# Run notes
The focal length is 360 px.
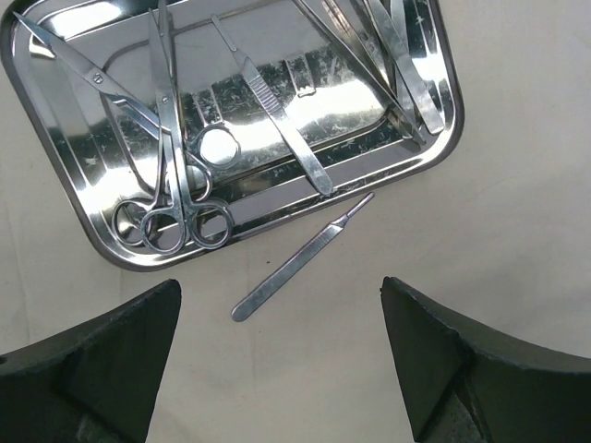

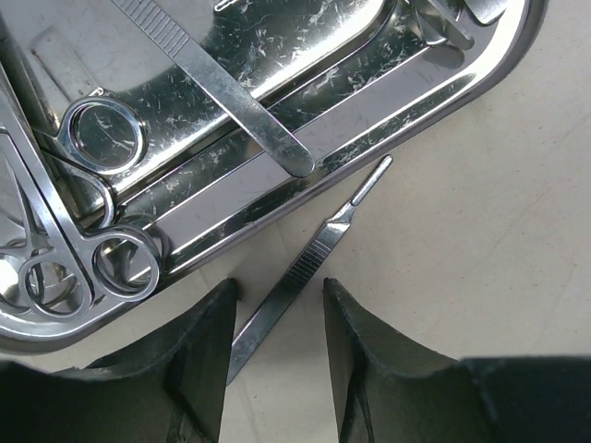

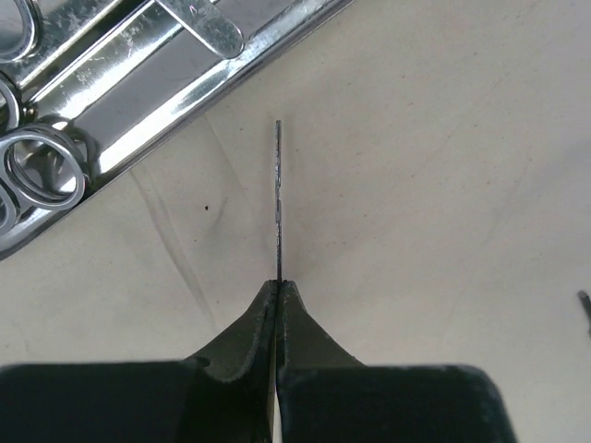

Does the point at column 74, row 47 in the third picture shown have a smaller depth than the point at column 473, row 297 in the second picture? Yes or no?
yes
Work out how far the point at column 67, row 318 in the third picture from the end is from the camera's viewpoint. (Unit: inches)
8.9 in
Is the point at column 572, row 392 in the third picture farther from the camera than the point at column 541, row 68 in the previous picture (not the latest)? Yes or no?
yes
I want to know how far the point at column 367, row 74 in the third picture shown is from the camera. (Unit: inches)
5.0 in
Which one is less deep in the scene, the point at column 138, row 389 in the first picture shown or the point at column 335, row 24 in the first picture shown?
the point at column 138, row 389 in the first picture shown
